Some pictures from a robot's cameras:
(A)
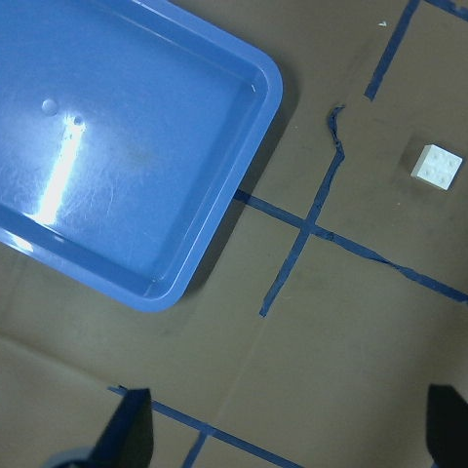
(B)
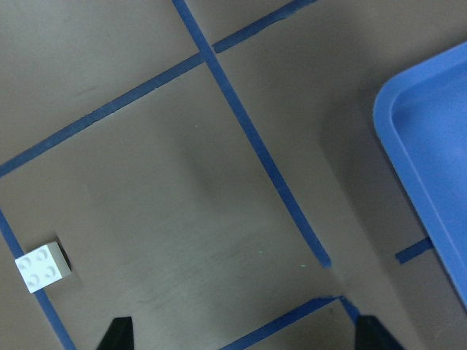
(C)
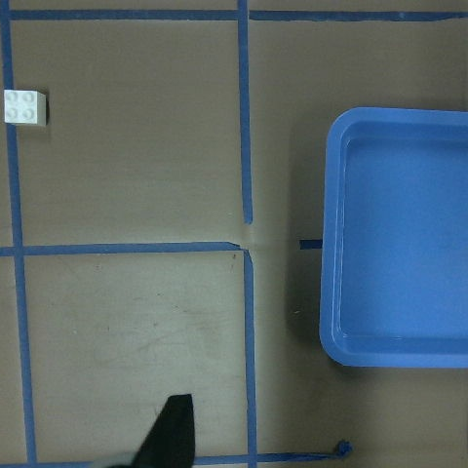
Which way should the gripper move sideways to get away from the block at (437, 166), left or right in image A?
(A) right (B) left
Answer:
(B)
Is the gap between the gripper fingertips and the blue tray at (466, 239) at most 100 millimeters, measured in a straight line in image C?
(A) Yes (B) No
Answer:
(B)
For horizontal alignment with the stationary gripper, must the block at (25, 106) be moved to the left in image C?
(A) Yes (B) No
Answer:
(B)
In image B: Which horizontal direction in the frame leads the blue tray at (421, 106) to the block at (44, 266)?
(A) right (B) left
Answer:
(B)
